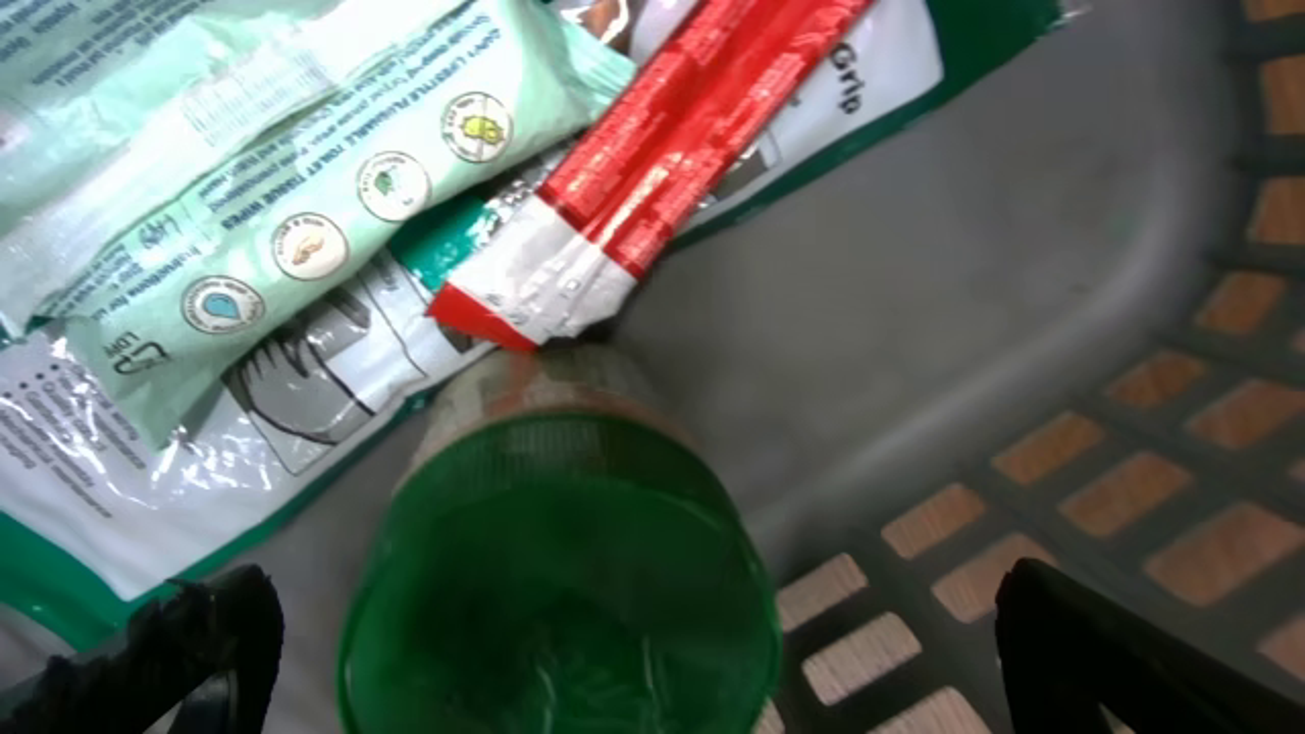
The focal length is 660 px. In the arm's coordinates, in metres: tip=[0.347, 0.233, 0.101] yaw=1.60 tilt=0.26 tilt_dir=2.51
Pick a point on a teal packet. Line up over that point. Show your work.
Teal packet: at (504, 78)
Spot straight below the gripper: (647, 601)
Offset right in the picture ~ -0.020 m
Offset up in the picture ~ 0.079 m
Picture right, in the arm's axes = (cos(yaw), sin(yaw)) = (cos(1.60), sin(1.60)) = (-0.029, 1.000)
Picture up, in the arm's axes = (-sin(yaw), cos(yaw)) = (-1.000, -0.029)
Move = offset right * picture right + offset up * picture up = -0.020 * (-0.029, 1.000) + 0.079 * (-1.000, -0.029) = (-0.078, -0.022) m
Goal = tip + move = (0.347, 0.233) + (-0.078, -0.022) = (0.269, 0.211) m
Distance to move = sqrt((-0.078)**2 + (-0.022)**2) = 0.081 m
Lined up already (within 0.02 m)? 0.081 >= 0.02, so no
